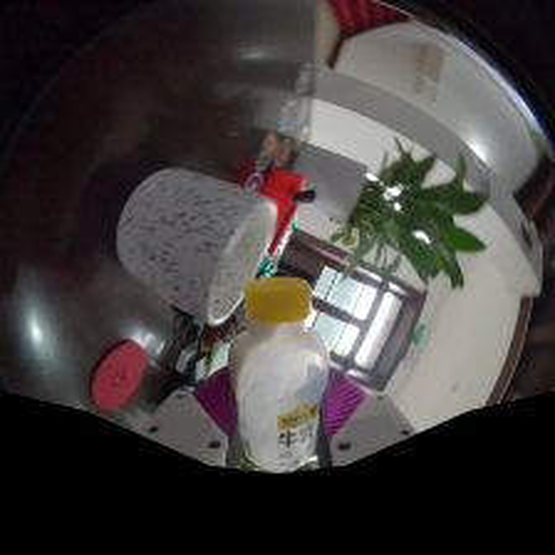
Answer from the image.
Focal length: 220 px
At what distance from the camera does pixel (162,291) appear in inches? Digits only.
5.0
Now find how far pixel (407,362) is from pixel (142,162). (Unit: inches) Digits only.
140.3
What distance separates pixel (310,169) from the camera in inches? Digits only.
17.2
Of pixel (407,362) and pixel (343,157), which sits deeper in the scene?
pixel (407,362)
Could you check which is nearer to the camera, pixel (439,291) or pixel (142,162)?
pixel (142,162)
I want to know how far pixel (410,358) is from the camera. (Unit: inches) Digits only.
105.0
